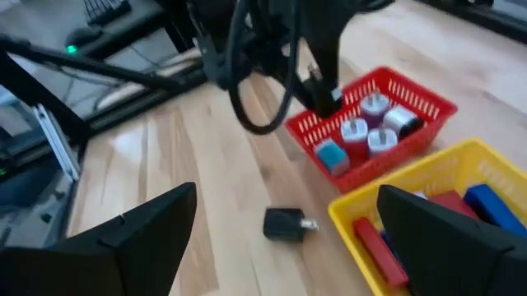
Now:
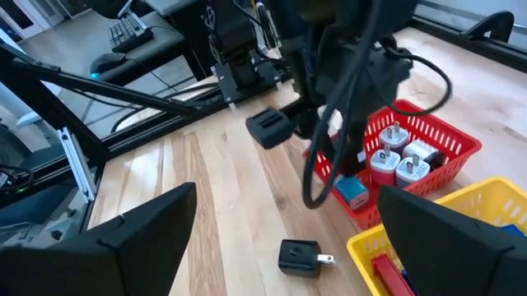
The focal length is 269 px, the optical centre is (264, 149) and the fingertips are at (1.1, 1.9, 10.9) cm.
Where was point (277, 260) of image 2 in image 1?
[263, 227]
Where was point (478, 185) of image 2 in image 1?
[453, 148]
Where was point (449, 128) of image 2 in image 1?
[428, 94]
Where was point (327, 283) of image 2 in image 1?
[310, 246]
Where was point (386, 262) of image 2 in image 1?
[367, 226]
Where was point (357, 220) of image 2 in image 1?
[338, 185]
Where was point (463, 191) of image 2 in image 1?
[439, 155]
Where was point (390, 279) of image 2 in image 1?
[371, 243]
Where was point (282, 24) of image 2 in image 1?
out of view
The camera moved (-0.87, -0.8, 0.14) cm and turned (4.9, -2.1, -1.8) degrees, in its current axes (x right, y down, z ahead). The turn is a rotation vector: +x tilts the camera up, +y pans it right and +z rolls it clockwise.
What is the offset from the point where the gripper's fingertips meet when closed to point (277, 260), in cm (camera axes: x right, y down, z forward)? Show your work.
In image 1: (263, 227)
Lens distortion: small
Without the rotation = (263, 227) rotated by (-4.9, 2.1, 1.8) degrees = (270, 253)
Disparity in x = 270 − 277 = -7 px, too small to triangulate
Depth by eye ≈ 30.8 cm
Right of the camera = (x − centre x) × depth / focal length = (277 − 264) × 30.8 / 269 = 1.5 cm
Down from the camera = (y − centre y) × depth / focal length = (260 − 149) × 30.8 / 269 = 12.7 cm
Offset = (right, down, depth) − fingertips = (1.5, 12.7, 30.8) − (1.1, 1.9, 10.9) = (0.4, 10.8, 19.9) cm
Between the fingers? no
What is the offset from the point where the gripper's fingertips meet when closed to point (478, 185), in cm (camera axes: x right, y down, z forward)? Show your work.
In image 1: (453, 148)
Lens distortion: small, but the point shifts too little to triangulate reliably
Depth by eye ≈ 23.7 cm
Right of the camera ≈ 19.1 cm
Down from the camera ≈ 3.2 cm
Offset = (right, down, depth) − fingertips = (19.1, 3.2, 23.7) − (1.1, 1.9, 10.9) = (18.0, 1.3, 12.8) cm
Between the fingers? no
